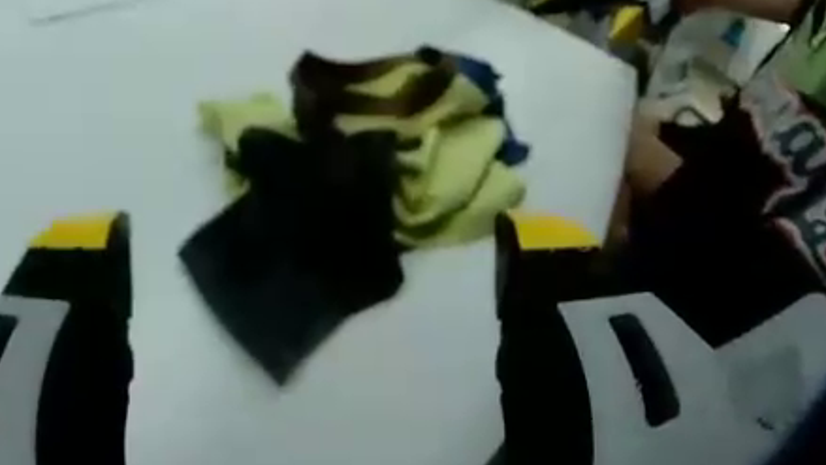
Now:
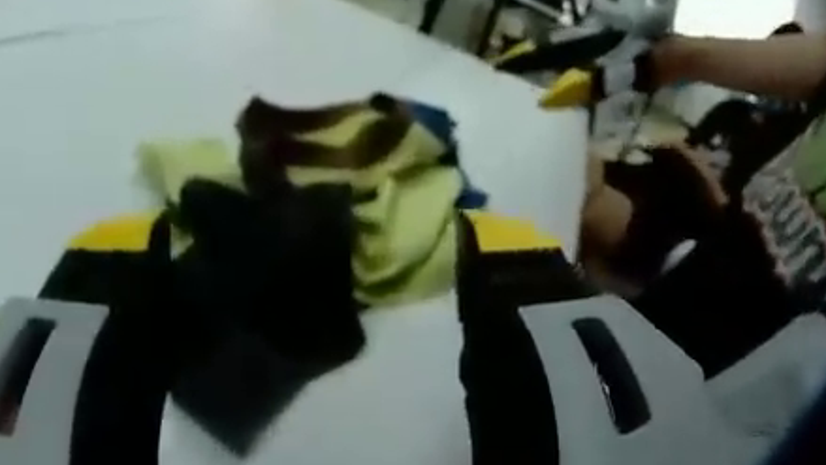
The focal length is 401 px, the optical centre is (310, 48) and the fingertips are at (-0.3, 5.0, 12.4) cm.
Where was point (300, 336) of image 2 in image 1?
[340, 274]
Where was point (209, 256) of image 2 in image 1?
[263, 198]
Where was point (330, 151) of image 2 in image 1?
[377, 101]
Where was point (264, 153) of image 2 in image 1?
[315, 104]
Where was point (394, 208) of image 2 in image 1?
[436, 155]
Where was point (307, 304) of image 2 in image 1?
[350, 242]
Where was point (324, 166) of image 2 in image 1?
[371, 115]
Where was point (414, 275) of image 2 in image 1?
[454, 220]
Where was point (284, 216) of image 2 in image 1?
[331, 162]
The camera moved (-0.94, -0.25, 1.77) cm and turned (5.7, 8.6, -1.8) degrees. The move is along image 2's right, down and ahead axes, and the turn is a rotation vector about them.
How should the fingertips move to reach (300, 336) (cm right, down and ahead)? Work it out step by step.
Same point in image 1: (340, 274)
Lens distortion: too large to triangulate
Depth by eye ≈ 16.1 cm
Right of the camera ≈ -0.5 cm
Down from the camera ≈ 14.2 cm
From the fingertips = (right, down, depth) - fingertips = (-0.5, 14.2, 16.1) - (-0.3, 5.0, 12.4) = (-0.2, 9.2, 3.7) cm
Is that point where the fingertips would close? no
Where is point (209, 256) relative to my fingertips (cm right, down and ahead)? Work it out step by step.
Same point in image 1: (263, 198)
Lens distortion: too large to triangulate
Depth by eye ≈ 18.1 cm
Right of the camera ≈ -5.2 cm
Down from the camera ≈ 10.7 cm
From the fingertips = (right, down, depth) - fingertips = (-5.2, 10.7, 18.1) - (-0.3, 5.0, 12.4) = (-4.9, 5.7, 5.7) cm
Is that point where the fingertips would close? no
